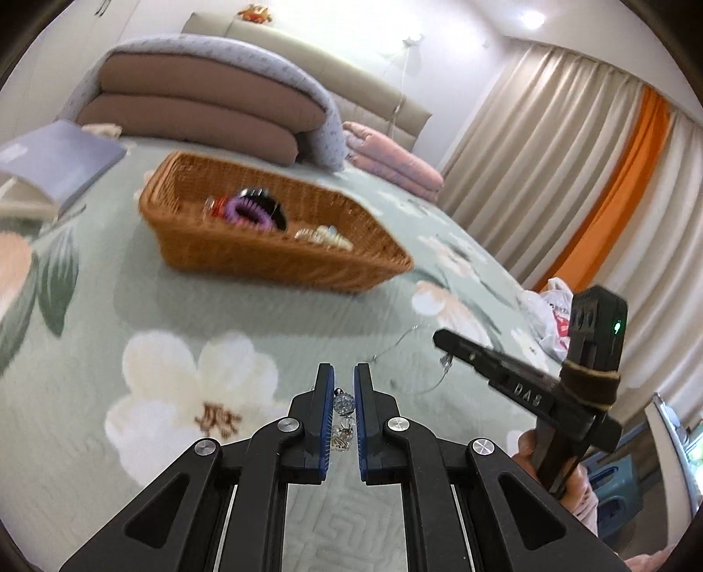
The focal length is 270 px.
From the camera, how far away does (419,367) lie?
266 millimetres

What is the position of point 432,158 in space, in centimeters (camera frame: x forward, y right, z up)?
(224.2, 74.5, 118.0)

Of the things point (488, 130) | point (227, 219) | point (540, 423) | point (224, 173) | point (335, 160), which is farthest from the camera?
point (488, 130)

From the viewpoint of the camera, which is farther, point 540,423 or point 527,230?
point 527,230

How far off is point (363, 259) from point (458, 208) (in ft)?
6.873

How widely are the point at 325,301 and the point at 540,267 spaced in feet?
5.705

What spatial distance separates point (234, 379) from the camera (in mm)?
162

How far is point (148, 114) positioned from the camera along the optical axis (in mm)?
388

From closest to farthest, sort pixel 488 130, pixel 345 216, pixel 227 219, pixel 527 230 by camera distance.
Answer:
pixel 227 219, pixel 345 216, pixel 527 230, pixel 488 130

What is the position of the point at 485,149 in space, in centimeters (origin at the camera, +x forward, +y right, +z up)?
(182.5, 108.6, 112.1)

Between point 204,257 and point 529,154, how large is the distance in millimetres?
2136

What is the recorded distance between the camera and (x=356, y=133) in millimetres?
1325

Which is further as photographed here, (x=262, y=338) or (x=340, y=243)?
(x=340, y=243)

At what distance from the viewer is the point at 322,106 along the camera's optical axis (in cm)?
62.2

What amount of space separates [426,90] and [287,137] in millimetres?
1842

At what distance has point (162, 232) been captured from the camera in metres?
0.165

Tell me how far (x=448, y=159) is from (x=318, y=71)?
1430 mm

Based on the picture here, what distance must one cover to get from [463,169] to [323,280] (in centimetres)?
225.9

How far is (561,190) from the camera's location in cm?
132.8

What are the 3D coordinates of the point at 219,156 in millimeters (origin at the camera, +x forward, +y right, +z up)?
(506, -291, 294)

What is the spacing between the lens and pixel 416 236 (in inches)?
27.19

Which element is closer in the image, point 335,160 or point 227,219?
point 227,219

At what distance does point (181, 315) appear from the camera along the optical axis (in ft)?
0.576
